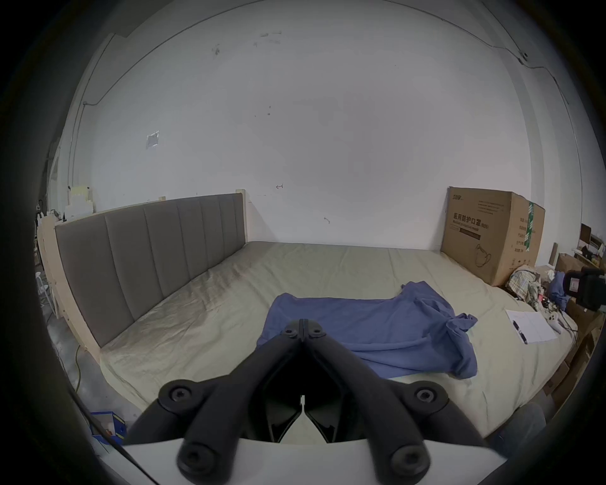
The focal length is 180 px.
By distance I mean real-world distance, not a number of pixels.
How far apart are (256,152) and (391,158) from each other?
0.94 meters

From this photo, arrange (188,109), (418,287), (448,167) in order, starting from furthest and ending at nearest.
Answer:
(188,109)
(448,167)
(418,287)

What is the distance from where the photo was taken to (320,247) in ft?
3.86

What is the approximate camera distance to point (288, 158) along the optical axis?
114.0 centimetres

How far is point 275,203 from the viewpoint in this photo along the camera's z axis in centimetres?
124.0

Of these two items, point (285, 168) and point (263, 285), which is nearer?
point (263, 285)

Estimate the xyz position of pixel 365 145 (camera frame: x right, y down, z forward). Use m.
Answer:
(0.415, -0.651, 1.039)

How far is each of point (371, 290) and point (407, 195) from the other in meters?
0.82

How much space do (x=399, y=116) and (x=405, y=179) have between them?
46.6 centimetres

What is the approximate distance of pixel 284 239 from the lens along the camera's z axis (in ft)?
4.27

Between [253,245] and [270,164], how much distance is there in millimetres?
585

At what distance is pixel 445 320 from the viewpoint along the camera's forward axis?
1.370ft

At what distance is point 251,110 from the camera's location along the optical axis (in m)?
1.06

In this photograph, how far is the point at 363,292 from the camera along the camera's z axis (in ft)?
2.09

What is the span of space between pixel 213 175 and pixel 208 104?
0.66m

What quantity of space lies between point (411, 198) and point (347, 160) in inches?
20.76

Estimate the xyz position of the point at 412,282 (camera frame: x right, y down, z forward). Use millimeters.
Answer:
(465, 169, 658)

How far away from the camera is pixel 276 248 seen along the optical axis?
44.76 inches

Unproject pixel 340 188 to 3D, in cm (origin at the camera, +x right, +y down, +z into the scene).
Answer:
(24.7, -36.9, 115.0)

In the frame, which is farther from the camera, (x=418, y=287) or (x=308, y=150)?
(x=308, y=150)

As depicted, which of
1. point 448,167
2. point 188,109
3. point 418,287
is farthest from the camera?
point 188,109

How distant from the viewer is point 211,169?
122.9 centimetres

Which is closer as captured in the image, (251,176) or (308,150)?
(308,150)
